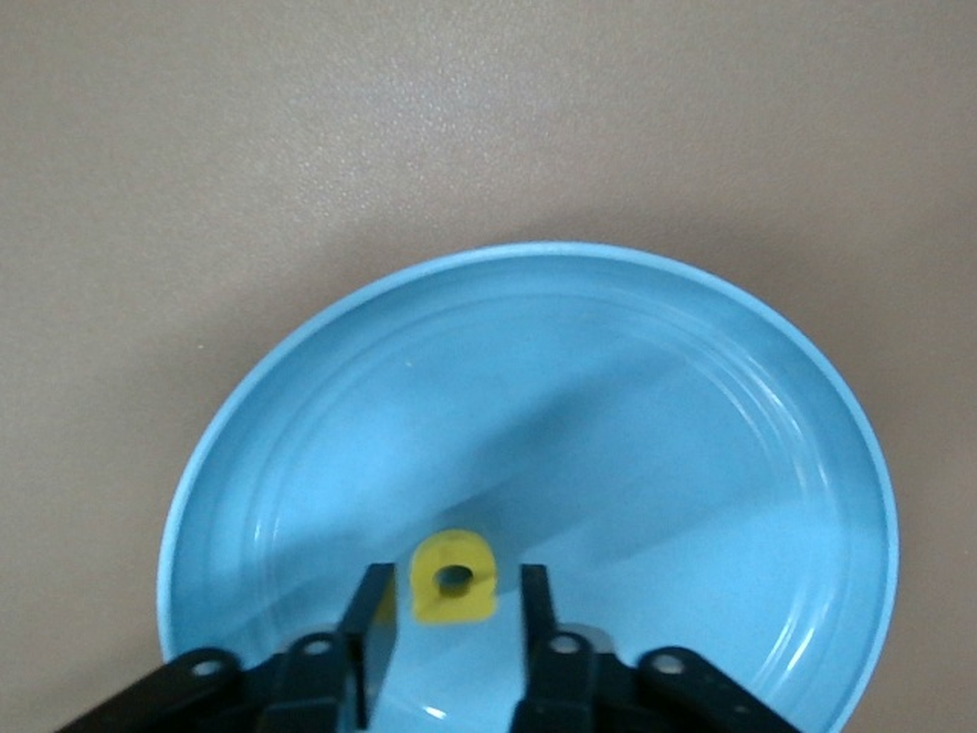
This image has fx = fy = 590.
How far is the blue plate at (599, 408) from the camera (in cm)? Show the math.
True size ≈ 18.1 cm
Edges: (179, 487), (890, 487)
Size in pixels = 890 - 179 = 711 px
Distance from the camera = focal length × true size / size in pixels = 590 × 18.1 / 711 = 15.0 cm
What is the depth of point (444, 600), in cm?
15.2
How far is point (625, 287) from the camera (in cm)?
14.8
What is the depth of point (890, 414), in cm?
17.9
